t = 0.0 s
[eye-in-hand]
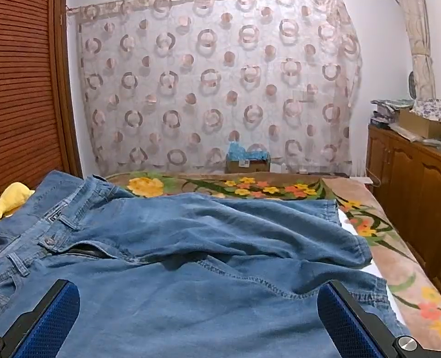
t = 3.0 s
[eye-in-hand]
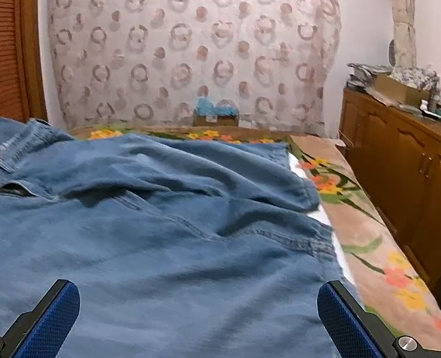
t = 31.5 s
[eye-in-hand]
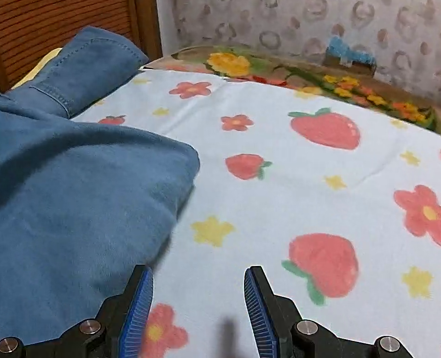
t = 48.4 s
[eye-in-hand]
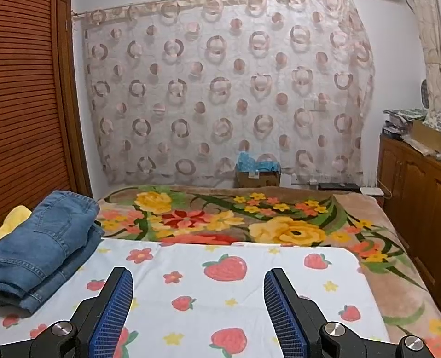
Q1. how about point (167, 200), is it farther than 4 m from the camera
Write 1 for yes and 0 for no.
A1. 0

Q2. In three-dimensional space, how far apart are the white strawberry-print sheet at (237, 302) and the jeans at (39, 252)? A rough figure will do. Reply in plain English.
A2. Straight-line distance, the white strawberry-print sheet at (237, 302) to the jeans at (39, 252): 0.3 m.

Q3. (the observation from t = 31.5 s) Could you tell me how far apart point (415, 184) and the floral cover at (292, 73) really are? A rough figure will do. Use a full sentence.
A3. The Euclidean distance from point (415, 184) to the floral cover at (292, 73) measures 1.0 m.

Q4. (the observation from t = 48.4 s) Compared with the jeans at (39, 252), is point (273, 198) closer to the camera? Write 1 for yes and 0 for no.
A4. 0

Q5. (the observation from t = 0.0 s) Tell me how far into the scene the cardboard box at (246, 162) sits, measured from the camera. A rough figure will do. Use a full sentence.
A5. The z-distance from the camera to the cardboard box at (246, 162) is 2.2 m.

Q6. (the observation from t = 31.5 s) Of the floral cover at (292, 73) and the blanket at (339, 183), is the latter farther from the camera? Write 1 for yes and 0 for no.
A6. 0

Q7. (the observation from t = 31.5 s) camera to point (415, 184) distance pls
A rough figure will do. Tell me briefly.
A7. Along the camera's viewing axis, point (415, 184) is 0.2 m out.

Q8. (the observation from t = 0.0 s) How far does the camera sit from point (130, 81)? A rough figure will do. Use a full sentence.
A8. Seen from the camera, point (130, 81) lies at a depth of 2.3 m.

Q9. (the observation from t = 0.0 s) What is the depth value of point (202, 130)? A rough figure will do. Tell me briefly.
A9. Along the camera's viewing axis, point (202, 130) is 2.3 m out.

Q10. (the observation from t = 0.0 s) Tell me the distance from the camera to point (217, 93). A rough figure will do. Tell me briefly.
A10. Judging by eye, point (217, 93) is 2.2 m from the camera.

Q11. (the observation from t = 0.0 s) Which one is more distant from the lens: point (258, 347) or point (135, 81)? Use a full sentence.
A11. Checking point (258, 347) against point (135, 81), the farther from the camera turns out to be point (135, 81).

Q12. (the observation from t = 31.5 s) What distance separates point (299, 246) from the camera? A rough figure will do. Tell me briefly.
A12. Measured from the camera, point (299, 246) is 0.2 m away.

